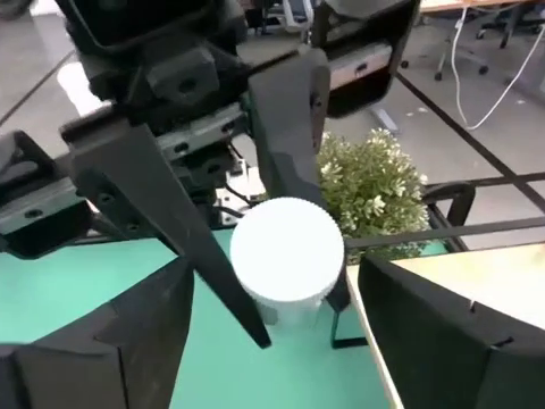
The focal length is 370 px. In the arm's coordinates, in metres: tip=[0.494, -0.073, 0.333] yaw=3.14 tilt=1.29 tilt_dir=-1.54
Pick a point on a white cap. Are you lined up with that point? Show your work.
White cap: pixel (287, 243)
Where the gripper would land if it went straight down: (275, 268)
Error right in the picture ≈ 0.003 m
Error up in the picture ≈ -0.007 m (measured in the arm's xy plane; from this camera angle, the point appears above the landing spot)
Picture right, in the arm's axes = (cos(yaw), sin(yaw)) = (cos(3.14), sin(3.14)) = (-1.000, 0.002)
Picture up, in the arm's axes = (-sin(yaw), cos(yaw)) = (-0.002, -1.000)
Move = error right · picture right + error up · picture up = 0.003 · (-1.000, 0.002) + (-0.007) · (-0.002, -1.000) = (-0.003, 0.007) m
New position = tip + move = (0.494, -0.073) + (-0.003, 0.007) = (0.491, -0.066) m
Distance to move = √((-0.003)² + 0.007²) = 0.008 m
Lined up (within 0.02 m)? 0.008 < 0.02, so yes
